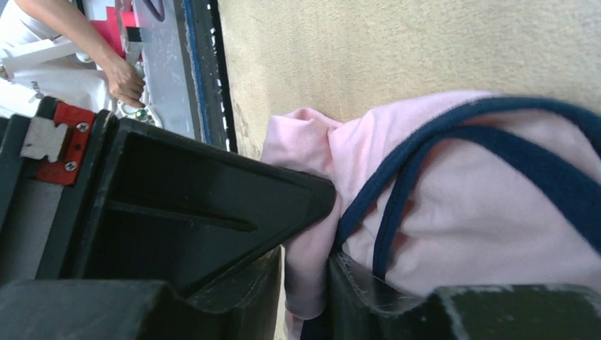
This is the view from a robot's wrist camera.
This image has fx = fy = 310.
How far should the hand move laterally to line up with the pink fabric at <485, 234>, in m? Right: 0.047 m
